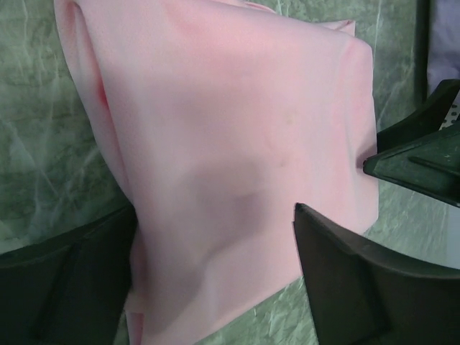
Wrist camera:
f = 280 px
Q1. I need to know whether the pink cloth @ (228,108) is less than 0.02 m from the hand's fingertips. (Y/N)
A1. N.

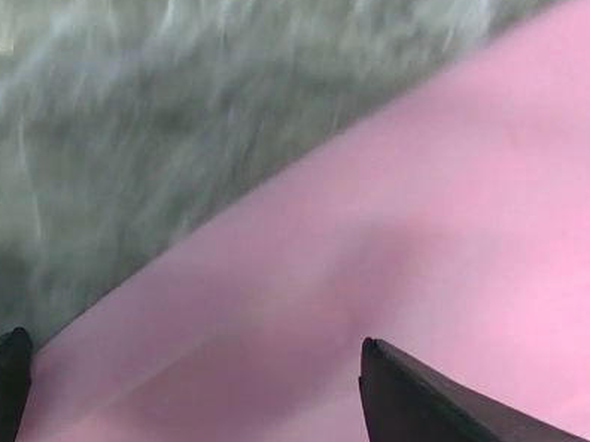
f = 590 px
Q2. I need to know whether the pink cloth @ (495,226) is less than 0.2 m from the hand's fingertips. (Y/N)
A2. Y.

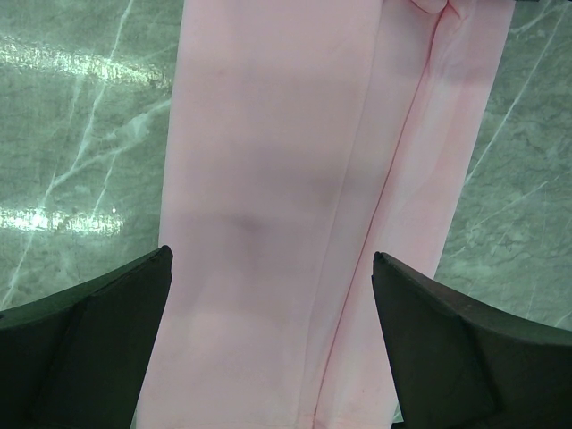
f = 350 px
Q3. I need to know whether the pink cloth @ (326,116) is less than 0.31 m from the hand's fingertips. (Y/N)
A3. Y.

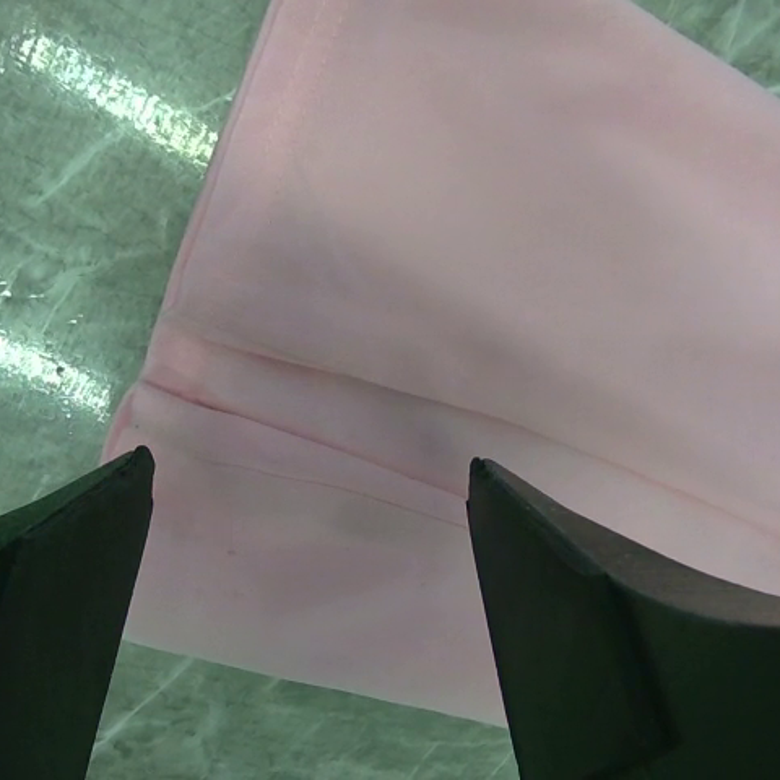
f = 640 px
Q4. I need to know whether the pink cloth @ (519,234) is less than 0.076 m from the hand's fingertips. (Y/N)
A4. N.

